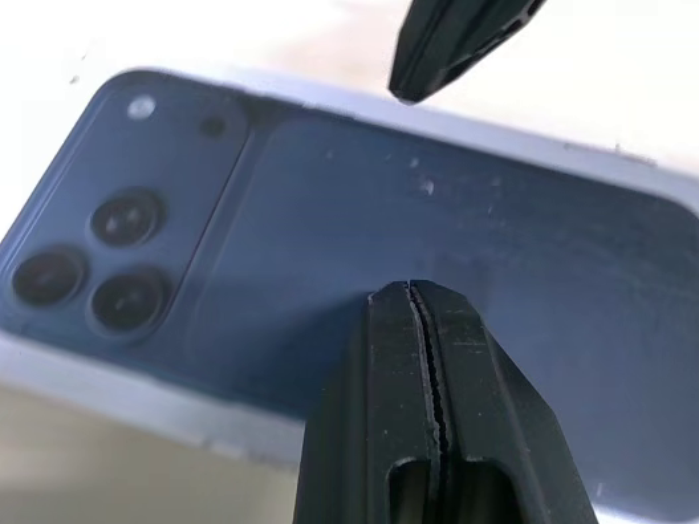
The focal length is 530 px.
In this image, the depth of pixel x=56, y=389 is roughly 103 millimetres.
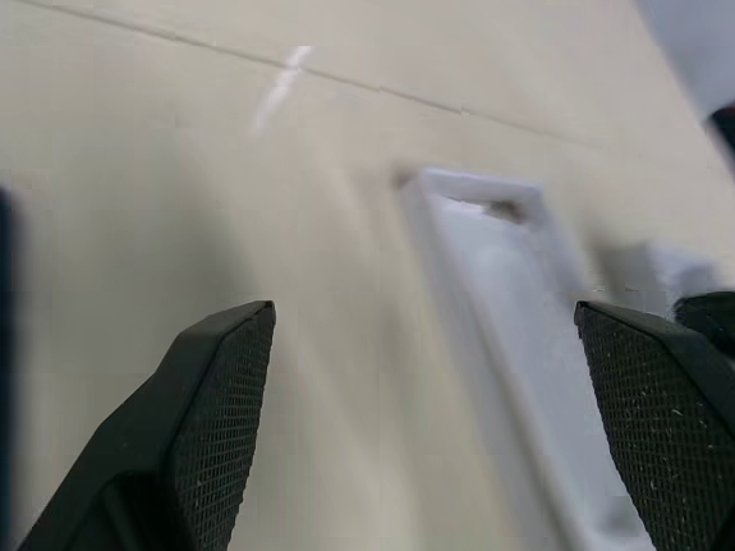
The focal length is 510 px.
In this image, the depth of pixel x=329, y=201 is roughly 220 millimetres.
